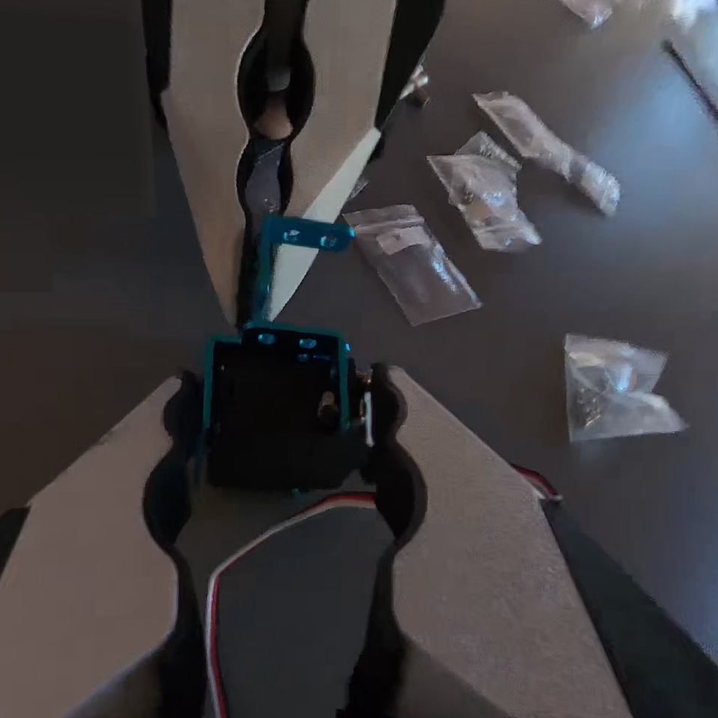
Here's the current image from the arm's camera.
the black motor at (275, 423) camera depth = 13.8 cm
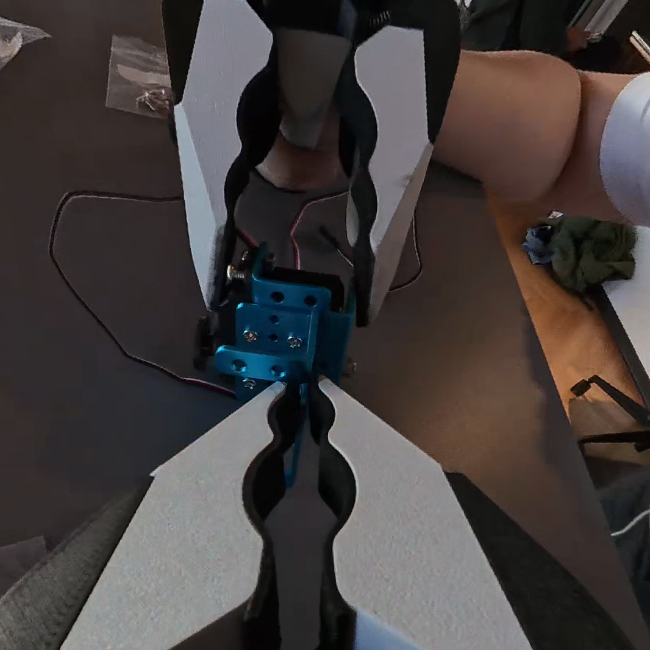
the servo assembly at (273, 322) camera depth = 15.2 cm
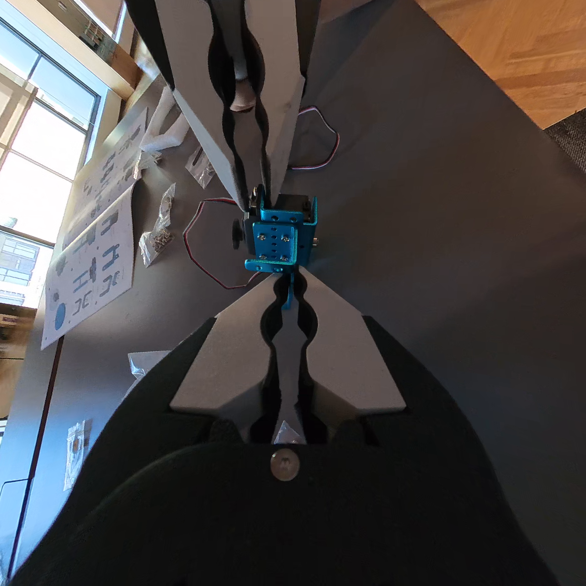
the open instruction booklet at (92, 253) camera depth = 40.4 cm
